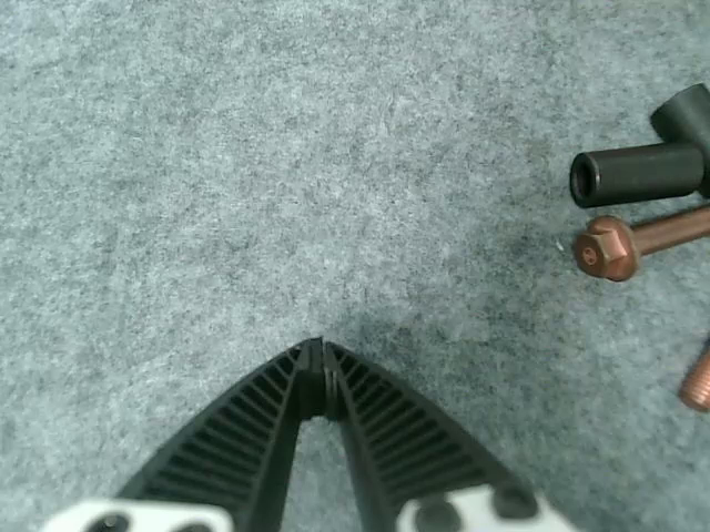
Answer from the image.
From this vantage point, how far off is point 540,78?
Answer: It's 18.4 cm away.
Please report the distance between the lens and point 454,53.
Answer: Its depth is about 18.7 cm.
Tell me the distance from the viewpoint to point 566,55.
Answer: The camera is 18.6 cm from point 566,55.
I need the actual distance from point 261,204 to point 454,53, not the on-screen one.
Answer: Best guess: 9.2 cm.
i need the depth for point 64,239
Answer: Around 16.8 cm.
